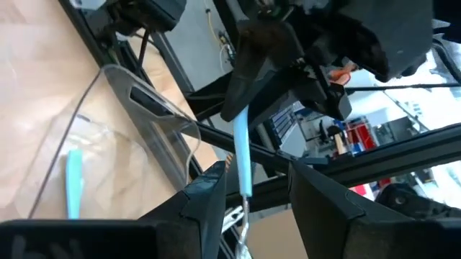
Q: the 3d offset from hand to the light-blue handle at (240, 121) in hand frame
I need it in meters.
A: Left: 0.00 metres / up: 0.00 metres / forward: 0.08 metres
